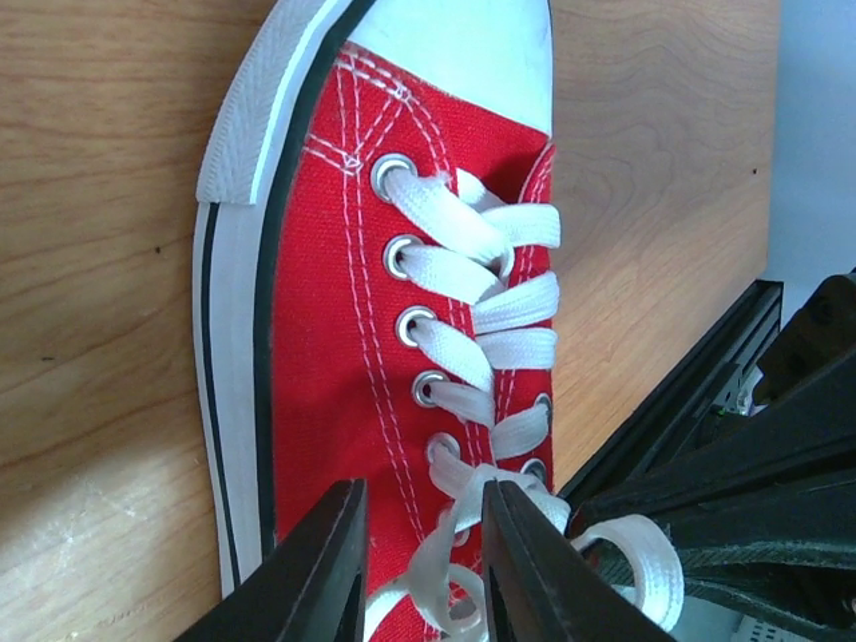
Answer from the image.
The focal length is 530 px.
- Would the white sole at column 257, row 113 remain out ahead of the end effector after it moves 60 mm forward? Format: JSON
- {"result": false}
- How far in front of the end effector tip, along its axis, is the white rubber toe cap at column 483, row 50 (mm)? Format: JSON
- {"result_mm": 56}
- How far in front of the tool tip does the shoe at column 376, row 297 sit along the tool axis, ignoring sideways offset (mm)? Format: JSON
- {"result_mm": 33}
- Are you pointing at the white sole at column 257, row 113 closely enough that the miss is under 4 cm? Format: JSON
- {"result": false}
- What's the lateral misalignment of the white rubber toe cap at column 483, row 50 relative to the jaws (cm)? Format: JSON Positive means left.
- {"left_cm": -1.2}
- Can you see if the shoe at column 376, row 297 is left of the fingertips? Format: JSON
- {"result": true}
